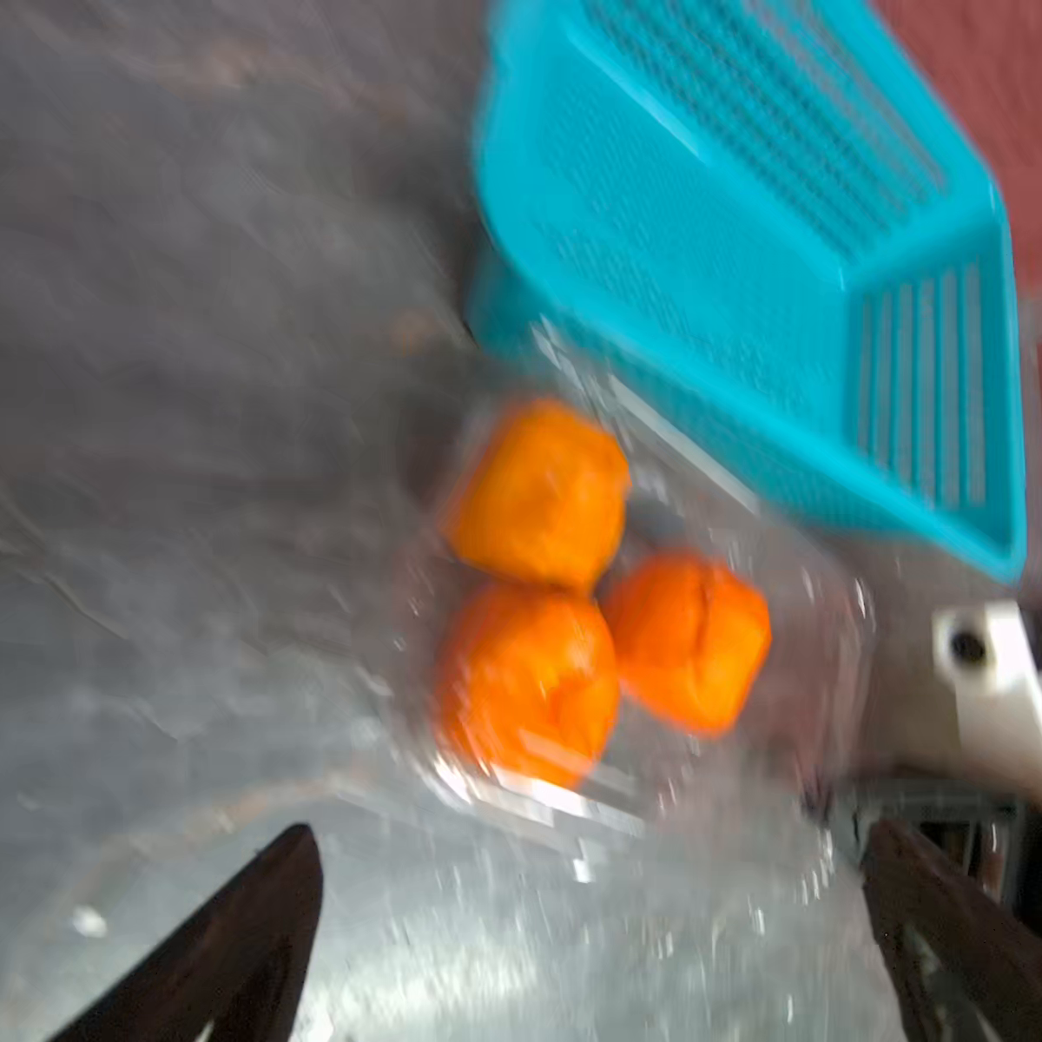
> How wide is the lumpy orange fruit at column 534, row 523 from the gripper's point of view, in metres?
approx. 0.060 metres
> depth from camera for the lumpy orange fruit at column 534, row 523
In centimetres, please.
approx. 21.2 centimetres
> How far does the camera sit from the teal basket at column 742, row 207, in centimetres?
approx. 39.5 centimetres
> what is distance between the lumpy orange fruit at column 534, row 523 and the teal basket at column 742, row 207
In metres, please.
approx. 0.296 metres
